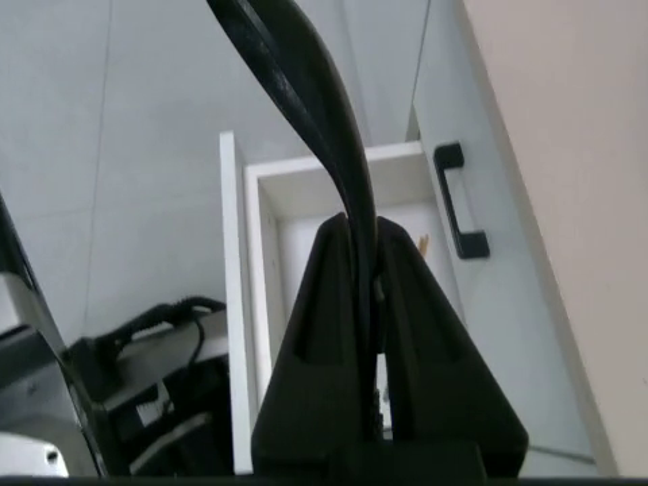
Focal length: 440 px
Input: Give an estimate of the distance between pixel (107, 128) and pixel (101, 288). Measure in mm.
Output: Estimated: 465 mm.
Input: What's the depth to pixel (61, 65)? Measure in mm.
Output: About 1336 mm.
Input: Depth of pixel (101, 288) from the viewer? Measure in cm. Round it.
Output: It's about 107 cm away.
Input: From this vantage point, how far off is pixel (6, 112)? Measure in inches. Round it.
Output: Approximately 51 in.
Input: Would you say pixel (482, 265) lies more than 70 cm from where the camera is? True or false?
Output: false
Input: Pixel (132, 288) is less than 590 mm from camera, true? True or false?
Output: false
